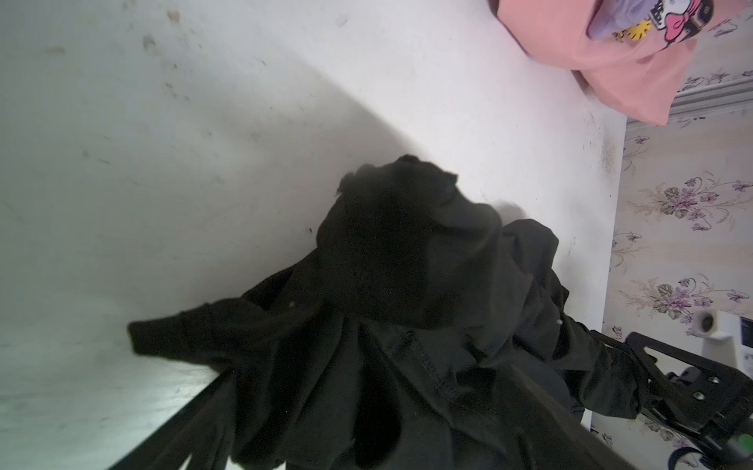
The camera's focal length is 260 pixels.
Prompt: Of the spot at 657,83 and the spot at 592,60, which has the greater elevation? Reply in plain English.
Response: The spot at 657,83 is higher.

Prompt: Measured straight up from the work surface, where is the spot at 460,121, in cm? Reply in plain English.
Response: Its height is 0.0 cm.

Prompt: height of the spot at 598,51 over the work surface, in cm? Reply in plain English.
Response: It's 5.4 cm up.

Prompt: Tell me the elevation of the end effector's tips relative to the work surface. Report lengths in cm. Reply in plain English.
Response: The drop is 6.1 cm.

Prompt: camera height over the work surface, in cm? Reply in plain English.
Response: The camera is at 13.2 cm.

